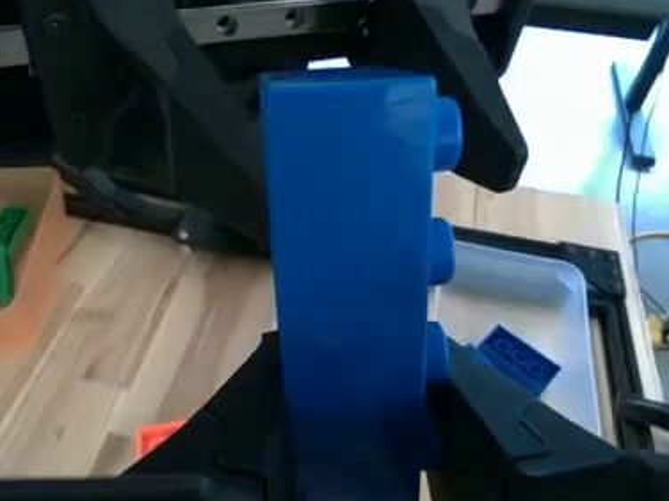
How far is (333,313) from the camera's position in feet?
0.262

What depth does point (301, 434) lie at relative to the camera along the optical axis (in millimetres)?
85

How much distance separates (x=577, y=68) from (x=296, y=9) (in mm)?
2833

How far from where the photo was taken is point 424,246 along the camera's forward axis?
78 mm

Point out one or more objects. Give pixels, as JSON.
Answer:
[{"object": "clear tray", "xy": [552, 301]}]

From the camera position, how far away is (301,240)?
0.076 m

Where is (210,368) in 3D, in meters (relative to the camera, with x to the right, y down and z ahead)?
(-0.109, 0.104, 0.500)

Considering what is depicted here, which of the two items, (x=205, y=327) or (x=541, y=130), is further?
(x=541, y=130)

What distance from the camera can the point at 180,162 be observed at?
0.123m

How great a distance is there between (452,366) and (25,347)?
0.506 m

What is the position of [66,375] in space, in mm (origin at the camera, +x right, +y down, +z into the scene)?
(-232, 109, 482)

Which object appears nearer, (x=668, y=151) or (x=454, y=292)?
(x=454, y=292)

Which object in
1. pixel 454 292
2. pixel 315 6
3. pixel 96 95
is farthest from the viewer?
pixel 454 292

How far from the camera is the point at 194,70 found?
0.385ft

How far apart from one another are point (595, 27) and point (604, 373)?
49.5 centimetres

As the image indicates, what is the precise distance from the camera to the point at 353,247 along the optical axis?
3.05 inches

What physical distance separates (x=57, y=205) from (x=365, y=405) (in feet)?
1.805

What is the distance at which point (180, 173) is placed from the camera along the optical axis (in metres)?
0.124
